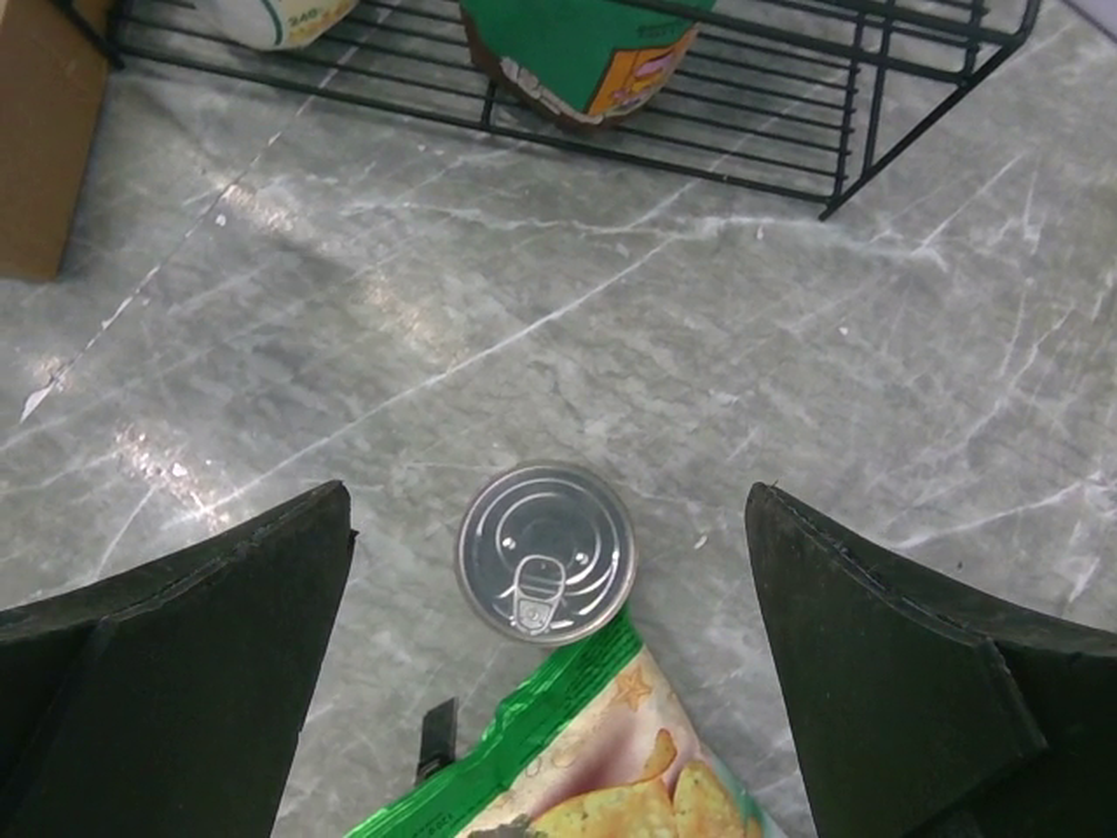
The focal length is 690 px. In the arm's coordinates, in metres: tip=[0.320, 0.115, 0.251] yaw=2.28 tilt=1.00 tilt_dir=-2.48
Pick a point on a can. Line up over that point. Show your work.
Can: pixel (545, 536)
Where the gripper would land: (536, 501)
Error right in the image: about 0.003 m
Error up in the image: about -0.015 m
Image right, in the arm's axes = (cos(yaw), sin(yaw)) = (cos(2.28), sin(2.28)) = (-0.651, 0.759)
Image up, in the arm's axes = (-sin(yaw), cos(yaw)) = (-0.759, -0.651)
Move = error right * image right + error up * image up = 0.003 * (-0.651, 0.759) + (-0.015) * (-0.759, -0.651) = (0.009, 0.012) m
Goal = tip + move = (0.320, 0.115) + (0.009, 0.012) = (0.329, 0.127) m
Length of the move = sqrt(0.009^2 + 0.012^2) = 0.015 m
Lined up before moving (within 0.02 m)? 0.015 < 0.02, so yes
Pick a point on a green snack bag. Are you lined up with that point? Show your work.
Green snack bag: pixel (587, 61)
Where the gripper would land: (536, 501)
Error right in the image: about 0.022 m
Error up in the image: about 0.209 m
Image right, in the arm's axes = (cos(yaw), sin(yaw)) = (cos(2.28), sin(2.28)) = (-0.651, 0.759)
Image up, in the arm's axes = (-sin(yaw), cos(yaw)) = (-0.759, -0.651)
Move = error right * image right + error up * image up = 0.022 * (-0.651, 0.759) + 0.209 * (-0.759, -0.651) = (-0.173, -0.119) m
Goal = tip + move = (0.320, 0.115) + (-0.173, -0.119) = (0.147, -0.004) m
Length of the move = sqrt((-0.173)^2 + (-0.119)^2) = 0.210 m
Lined up (within 0.02 m)? 0.210 >= 0.02, so no
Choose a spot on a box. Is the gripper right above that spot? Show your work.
Box: pixel (53, 70)
Where the gripper would land: (536, 501)
Error right in the image: about -0.254 m
Error up in the image: about 0.221 m
Image right, in the arm's axes = (cos(yaw), sin(yaw)) = (cos(2.28), sin(2.28)) = (-0.651, 0.759)
Image up, in the arm's axes = (-sin(yaw), cos(yaw)) = (-0.759, -0.651)
Move = error right * image right + error up * image up = -0.254 * (-0.651, 0.759) + 0.221 * (-0.759, -0.651) = (-0.002, -0.337) m
Goal = tip + move = (0.320, 0.115) + (-0.002, -0.337) = (0.318, -0.222) m
Length of the move = sqrt((-0.002)^2 + (-0.337)^2) = 0.337 m
Lined up (within 0.02 m)? 0.337 >= 0.02, so no
